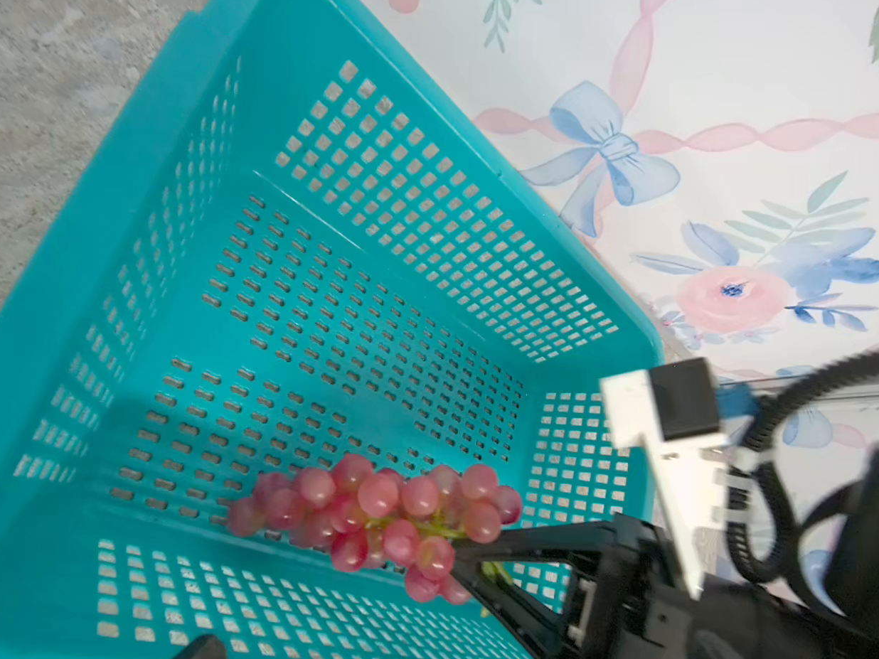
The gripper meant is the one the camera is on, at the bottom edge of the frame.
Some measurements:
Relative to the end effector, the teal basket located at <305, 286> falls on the left.
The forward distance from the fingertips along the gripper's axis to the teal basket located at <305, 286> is 22.2 cm.
